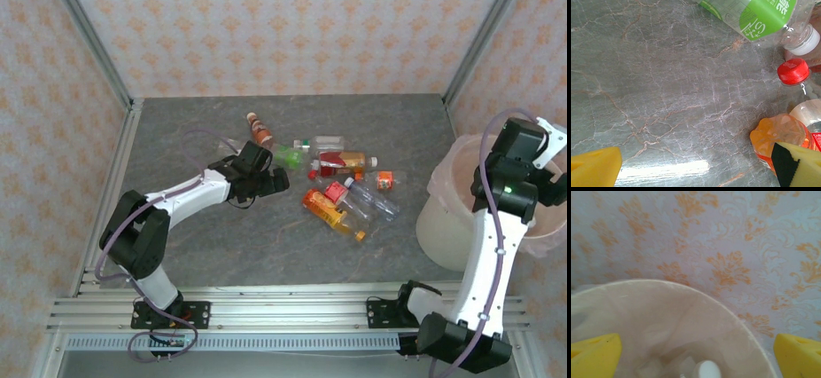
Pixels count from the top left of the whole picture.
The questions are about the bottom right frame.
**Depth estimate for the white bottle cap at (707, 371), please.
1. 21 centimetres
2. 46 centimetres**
1

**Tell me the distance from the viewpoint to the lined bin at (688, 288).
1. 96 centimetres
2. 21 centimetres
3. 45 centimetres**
2

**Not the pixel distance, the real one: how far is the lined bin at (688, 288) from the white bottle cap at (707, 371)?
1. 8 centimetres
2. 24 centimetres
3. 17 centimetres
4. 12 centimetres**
4

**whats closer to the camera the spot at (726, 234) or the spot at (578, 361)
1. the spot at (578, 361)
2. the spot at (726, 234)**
1

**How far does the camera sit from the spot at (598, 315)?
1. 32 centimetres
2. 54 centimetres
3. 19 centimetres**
3

